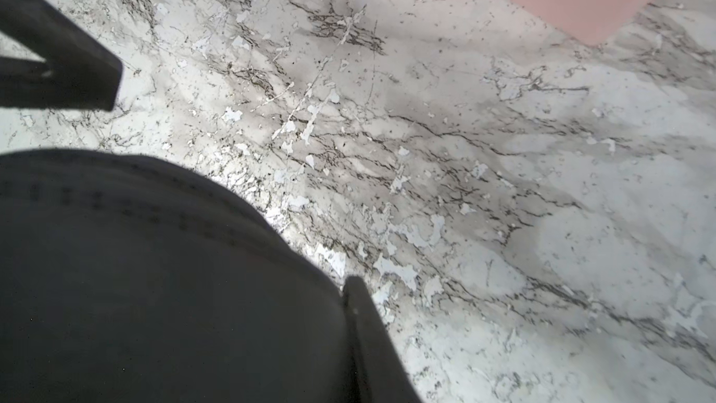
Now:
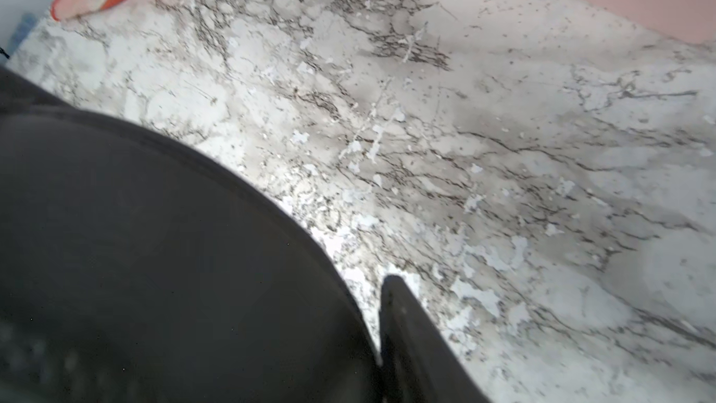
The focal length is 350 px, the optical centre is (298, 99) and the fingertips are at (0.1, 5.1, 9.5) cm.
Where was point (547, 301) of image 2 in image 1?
[457, 273]
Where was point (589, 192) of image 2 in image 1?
[498, 175]
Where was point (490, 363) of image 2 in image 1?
[406, 333]
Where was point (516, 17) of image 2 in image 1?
[447, 8]
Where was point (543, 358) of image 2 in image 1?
[451, 325]
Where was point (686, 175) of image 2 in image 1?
[576, 161]
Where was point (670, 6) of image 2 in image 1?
[575, 9]
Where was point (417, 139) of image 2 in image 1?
[350, 121]
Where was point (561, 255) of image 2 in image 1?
[472, 232]
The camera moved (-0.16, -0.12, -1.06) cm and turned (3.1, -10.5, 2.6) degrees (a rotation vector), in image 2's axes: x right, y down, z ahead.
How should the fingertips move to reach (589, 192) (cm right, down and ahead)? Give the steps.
Match in image 1: (498, 175)
Lens distortion: small
Without the rotation = (498, 175) rotated by (-3.1, 10.5, -2.6) degrees = (602, 195)
Disparity in x = 602 - 589 = 13 px
Pixels from centre = 602 - 298 = 304 px
Depth = (focal length * move right - pixels from centre * move ahead) / disparity = (350 * (-0.16) - 304 * (-1.06)) / 13 = (-56 - (-322.24)) / 13 = 266.24 / 13 = 20.5 cm
Right of the camera ~ 17.0 cm
Down from the camera ~ 5.1 cm
Offset = (right, down, depth) - fingertips = (17.0, 5.1, 20.5) - (0.1, 5.1, 9.5) = (16.9, 0.0, 11.0) cm
Would closing now pinch that exact spot? no
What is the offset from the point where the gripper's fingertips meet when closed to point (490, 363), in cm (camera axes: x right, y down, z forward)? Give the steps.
Match in image 1: (406, 333)
Lens distortion: small
Without the rotation = (406, 333) rotated by (-3.1, 10.5, -2.6) degrees = (500, 376)
Disparity in y = 376 - 363 = 13 px
Pixels from centre = 376 - 99 = 277 px
Depth = (focal length * move down - pixels from centre * move ahead) / disparity = (350 * (-0.12) - 277 * (-1.06)) / 13 = (-42 - (-293.62)) / 13 = 251.62 / 13 = 19.4 cm
Right of the camera ~ 10.7 cm
Down from the camera ~ 13.6 cm
Offset = (right, down, depth) - fingertips = (10.7, 13.6, 19.4) - (0.1, 5.1, 9.5) = (10.6, 8.5, 9.9) cm
Would closing now pinch that exact spot? no
